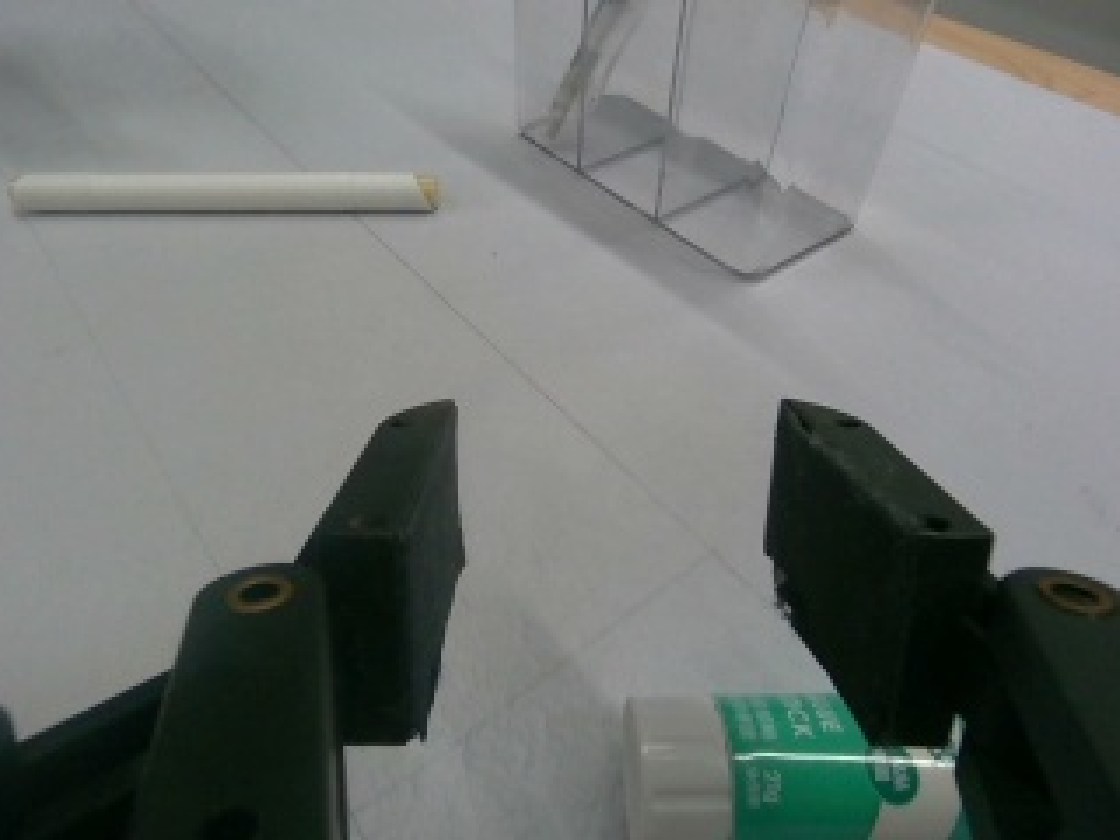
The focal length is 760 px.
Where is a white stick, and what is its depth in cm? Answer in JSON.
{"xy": [50, 190], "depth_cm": 25.8}
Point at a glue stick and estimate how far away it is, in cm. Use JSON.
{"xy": [754, 764], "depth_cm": 11.9}
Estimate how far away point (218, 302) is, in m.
0.234
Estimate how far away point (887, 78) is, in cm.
21.7
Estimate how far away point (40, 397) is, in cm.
20.6
